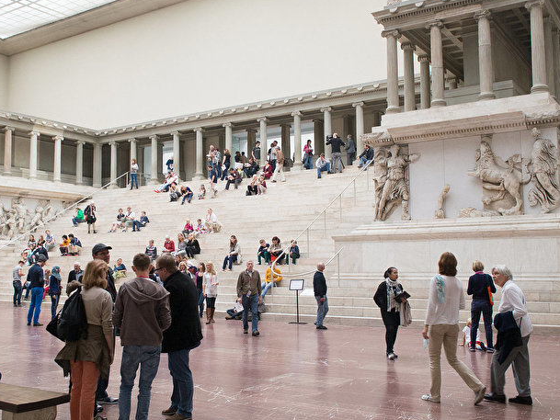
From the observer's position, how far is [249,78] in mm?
37734

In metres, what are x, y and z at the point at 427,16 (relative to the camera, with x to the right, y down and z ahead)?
(4.26, -5.63, 18.34)

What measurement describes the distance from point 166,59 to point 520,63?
83.4 feet

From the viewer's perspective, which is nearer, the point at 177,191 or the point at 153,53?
the point at 177,191

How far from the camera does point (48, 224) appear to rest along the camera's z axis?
3315 centimetres

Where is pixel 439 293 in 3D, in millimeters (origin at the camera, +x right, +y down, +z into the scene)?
(1751, 921, 7039)

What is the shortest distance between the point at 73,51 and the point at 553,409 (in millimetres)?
45489

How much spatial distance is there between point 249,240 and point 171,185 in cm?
1025

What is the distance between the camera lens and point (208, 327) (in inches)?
580

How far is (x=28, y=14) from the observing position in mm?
43777

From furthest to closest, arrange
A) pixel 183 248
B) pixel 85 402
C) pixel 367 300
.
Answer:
pixel 183 248, pixel 367 300, pixel 85 402

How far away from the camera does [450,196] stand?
17448 millimetres

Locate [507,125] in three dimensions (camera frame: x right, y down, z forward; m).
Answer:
(5.93, -2.22, 16.68)

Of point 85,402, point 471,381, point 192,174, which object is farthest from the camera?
point 192,174

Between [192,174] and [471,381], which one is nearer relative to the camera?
[471,381]

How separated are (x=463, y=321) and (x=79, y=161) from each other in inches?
1178

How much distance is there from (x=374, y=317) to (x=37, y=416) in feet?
35.4

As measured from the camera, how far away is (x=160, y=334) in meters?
5.75

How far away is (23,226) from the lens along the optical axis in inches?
1267

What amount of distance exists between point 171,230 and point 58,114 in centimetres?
2472

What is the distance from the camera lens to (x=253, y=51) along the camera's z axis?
37.8m

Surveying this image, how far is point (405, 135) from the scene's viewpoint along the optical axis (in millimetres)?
17960
